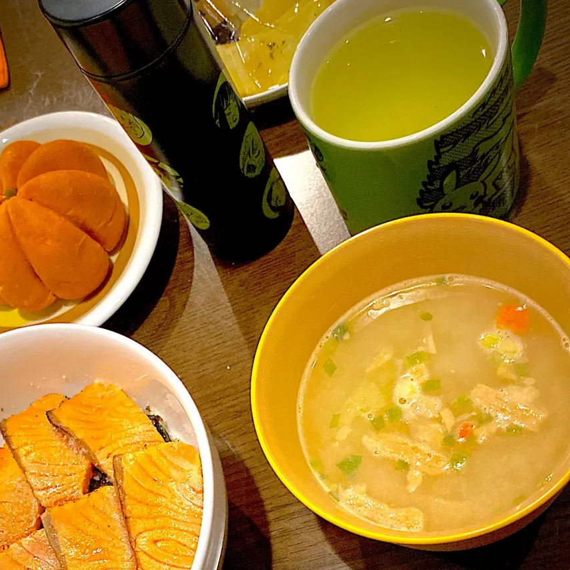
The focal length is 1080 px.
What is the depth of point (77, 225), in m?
0.492
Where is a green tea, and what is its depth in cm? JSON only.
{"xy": [400, 74], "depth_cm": 41.9}
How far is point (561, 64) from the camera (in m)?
0.460
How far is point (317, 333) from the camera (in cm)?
40.1
